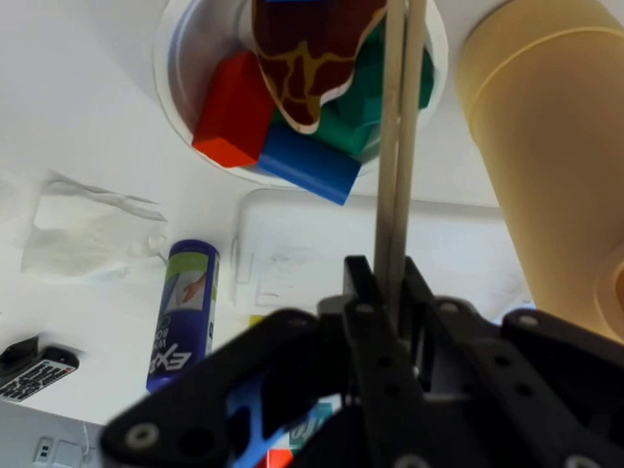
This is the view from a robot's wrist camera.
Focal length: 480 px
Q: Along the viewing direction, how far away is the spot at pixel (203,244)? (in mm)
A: Approx. 443 mm
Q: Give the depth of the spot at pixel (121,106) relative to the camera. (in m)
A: Approx. 0.316 m
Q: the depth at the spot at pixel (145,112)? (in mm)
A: Approx. 322 mm
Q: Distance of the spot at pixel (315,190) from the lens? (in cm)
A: Approx. 28.2 cm
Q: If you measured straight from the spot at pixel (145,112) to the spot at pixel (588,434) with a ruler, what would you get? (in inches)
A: Approx. 12.3 in
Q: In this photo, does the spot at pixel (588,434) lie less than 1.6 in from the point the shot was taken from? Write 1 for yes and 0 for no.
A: 0
